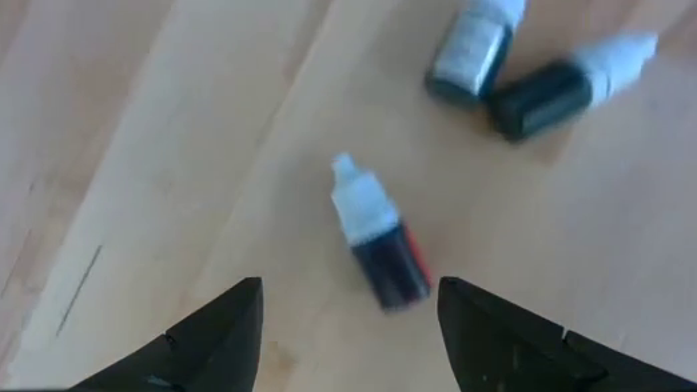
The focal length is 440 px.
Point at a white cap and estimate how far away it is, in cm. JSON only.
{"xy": [612, 62], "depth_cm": 12.3}
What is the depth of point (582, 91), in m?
0.123
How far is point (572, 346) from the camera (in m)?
0.071
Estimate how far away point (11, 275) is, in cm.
14.7
